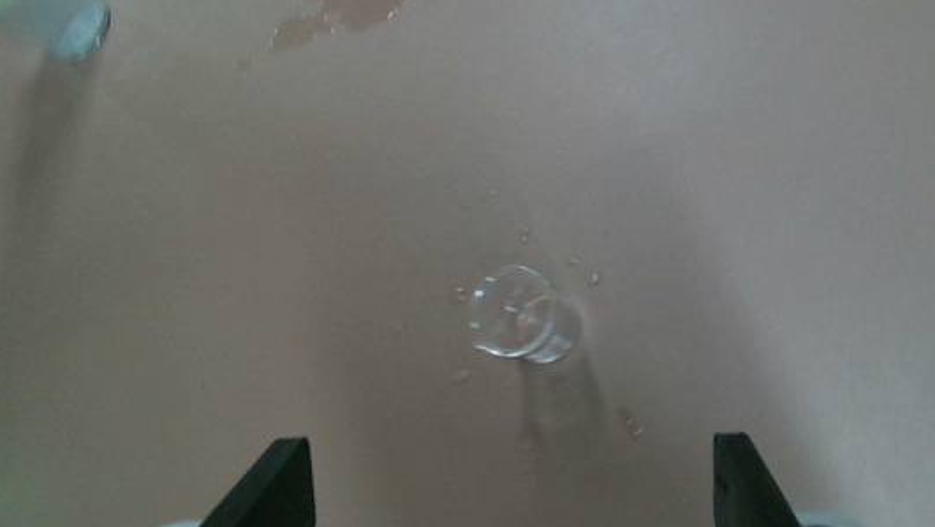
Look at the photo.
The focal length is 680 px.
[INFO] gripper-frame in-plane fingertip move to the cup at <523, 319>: left: 10mm, then down: 54mm
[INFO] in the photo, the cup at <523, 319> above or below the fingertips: above
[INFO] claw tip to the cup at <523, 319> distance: 283mm
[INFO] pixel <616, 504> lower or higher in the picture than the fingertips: lower
